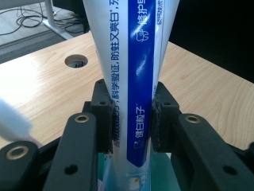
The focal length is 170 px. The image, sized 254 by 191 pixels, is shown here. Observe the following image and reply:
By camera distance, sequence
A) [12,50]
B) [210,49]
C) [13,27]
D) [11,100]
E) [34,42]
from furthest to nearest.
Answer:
[13,27], [34,42], [12,50], [210,49], [11,100]

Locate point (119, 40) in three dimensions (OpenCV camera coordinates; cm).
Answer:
(-0.3, -2.4, 7.5)

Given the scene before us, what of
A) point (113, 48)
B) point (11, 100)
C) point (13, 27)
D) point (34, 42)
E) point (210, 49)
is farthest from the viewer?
point (13, 27)

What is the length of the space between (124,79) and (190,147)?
0.132 ft

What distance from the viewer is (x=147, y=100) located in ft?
0.28

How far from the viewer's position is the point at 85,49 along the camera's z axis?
39.9cm

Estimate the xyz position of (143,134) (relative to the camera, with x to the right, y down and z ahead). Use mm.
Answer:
(8, 21, 91)

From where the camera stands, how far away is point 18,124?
8.8 centimetres

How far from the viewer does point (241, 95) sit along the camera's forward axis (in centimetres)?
35.9

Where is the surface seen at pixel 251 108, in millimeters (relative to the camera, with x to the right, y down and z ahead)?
(236, 25, 338)

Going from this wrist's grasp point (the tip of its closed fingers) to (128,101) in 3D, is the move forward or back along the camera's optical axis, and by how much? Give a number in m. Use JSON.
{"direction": "back", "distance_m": 0.028}

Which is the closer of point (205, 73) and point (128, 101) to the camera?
point (128, 101)

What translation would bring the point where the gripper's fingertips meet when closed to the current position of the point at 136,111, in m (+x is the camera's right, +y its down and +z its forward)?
(0.002, 0.006, -0.025)

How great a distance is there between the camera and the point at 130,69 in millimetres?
80

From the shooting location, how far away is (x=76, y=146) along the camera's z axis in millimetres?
59

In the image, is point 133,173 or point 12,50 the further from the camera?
point 12,50

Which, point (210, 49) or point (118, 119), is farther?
point (210, 49)

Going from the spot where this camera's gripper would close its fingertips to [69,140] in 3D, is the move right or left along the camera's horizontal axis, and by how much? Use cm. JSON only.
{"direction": "left", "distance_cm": 2.4}

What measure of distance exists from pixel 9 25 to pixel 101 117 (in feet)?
6.29

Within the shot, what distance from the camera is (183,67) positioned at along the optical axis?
401mm

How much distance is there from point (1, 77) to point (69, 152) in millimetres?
328

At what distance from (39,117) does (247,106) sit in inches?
14.73

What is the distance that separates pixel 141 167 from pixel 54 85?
0.850 feet

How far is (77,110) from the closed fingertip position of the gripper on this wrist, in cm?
18.5

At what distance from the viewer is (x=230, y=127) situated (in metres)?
0.30

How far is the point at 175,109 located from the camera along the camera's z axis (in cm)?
8.1

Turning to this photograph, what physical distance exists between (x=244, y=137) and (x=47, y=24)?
5.830 feet
